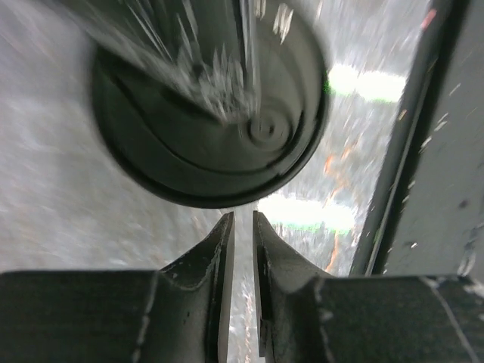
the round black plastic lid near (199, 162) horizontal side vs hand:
Left
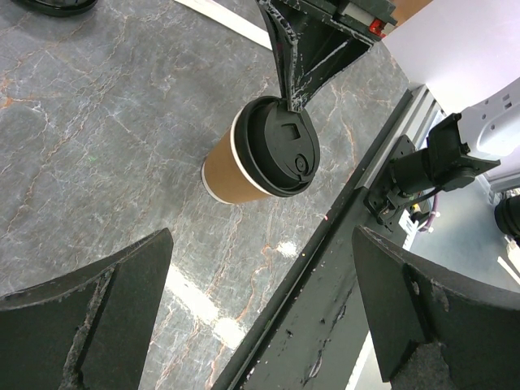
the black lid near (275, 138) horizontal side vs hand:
Right
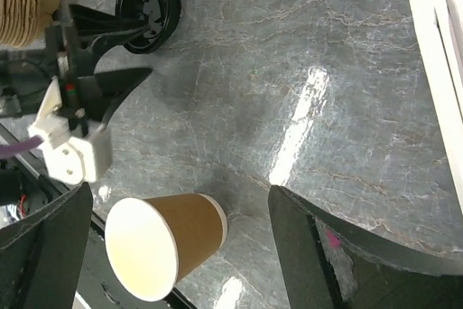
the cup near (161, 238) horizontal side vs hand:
Left
